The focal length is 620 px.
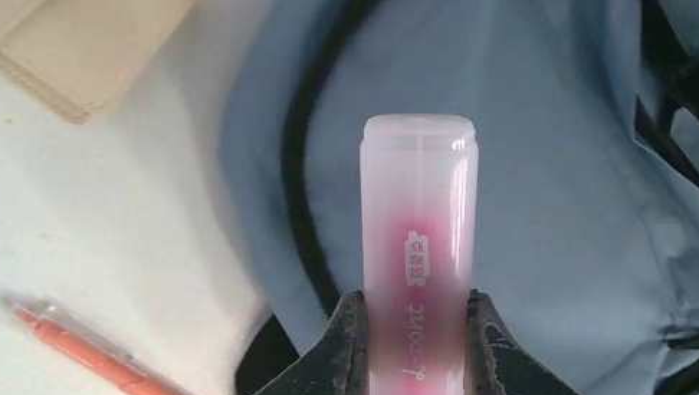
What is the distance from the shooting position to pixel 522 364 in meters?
0.094

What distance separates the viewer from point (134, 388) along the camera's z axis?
0.981 feet

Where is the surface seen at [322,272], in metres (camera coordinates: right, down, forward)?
(-0.010, 0.030, 0.252)

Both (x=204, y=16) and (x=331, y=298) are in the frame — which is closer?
(x=331, y=298)

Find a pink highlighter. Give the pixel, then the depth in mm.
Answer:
(419, 229), 126 mm

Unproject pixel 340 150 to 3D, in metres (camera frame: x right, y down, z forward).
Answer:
(-0.003, -0.019, 0.256)

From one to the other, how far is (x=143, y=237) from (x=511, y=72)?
0.614ft

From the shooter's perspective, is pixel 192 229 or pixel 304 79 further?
pixel 192 229

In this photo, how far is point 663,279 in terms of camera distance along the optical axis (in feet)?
1.072

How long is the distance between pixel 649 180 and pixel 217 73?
226 millimetres

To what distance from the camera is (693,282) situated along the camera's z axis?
328 mm

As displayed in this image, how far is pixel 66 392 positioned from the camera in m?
0.295

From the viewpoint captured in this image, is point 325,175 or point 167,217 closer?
point 325,175

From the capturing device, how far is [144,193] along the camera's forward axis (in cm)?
29.8

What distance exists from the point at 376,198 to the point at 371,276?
0.057 feet

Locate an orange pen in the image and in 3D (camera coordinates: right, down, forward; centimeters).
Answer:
(104,365), at (-11.0, 7.7, 29.3)

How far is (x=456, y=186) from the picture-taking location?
0.406 feet

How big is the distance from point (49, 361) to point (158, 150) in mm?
107

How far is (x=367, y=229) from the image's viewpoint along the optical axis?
0.429 feet
